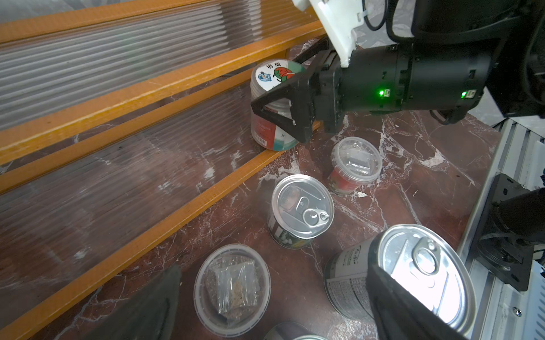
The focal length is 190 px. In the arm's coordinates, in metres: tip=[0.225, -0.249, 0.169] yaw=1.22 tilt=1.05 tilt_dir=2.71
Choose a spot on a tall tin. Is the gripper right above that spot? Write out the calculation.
Tall tin: at (412, 264)
Where the gripper would land: (256, 288)
Offset right in the picture ≈ 0.121 m
Offset up in the picture ≈ 0.012 m
Picture right, in the arm's axes = (cos(yaw), sin(yaw)) = (cos(1.22), sin(1.22)) = (0.344, 0.939)
Picture up, in the arm's axes = (-sin(yaw), cos(yaw)) = (-0.939, 0.344)
Move = offset right × picture right + offset up × picture up = 0.121 × (0.344, 0.939) + 0.012 × (-0.939, 0.344) = (0.030, 0.118) m
Target = tip + move = (0.225, -0.249) + (0.030, 0.118) = (0.255, -0.131) m
Length of the move = √(0.030² + 0.118²) = 0.122 m
Lined up (within 0.02 m)? 0.122 ≥ 0.02, so no
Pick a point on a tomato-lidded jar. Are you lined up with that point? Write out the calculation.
Tomato-lidded jar: at (264, 82)
Where the gripper would land: (256, 288)
Offset right in the picture ≈ -0.002 m
Offset up in the picture ≈ 0.195 m
Picture right, in the arm's axes = (cos(yaw), sin(yaw)) = (cos(1.22), sin(1.22)) = (0.344, 0.939)
Picture up, in the arm's axes = (-sin(yaw), cos(yaw)) = (-0.939, 0.344)
Move = offset right × picture right + offset up × picture up = -0.002 × (0.344, 0.939) + 0.195 × (-0.939, 0.344) = (-0.184, 0.065) m
Target = tip + move = (0.225, -0.249) + (-0.184, 0.065) = (0.041, -0.184) m
Length of the move = √((-0.184)² + 0.065²) = 0.195 m
Lined up (within 0.02 m)? 0.195 ≥ 0.02, so no
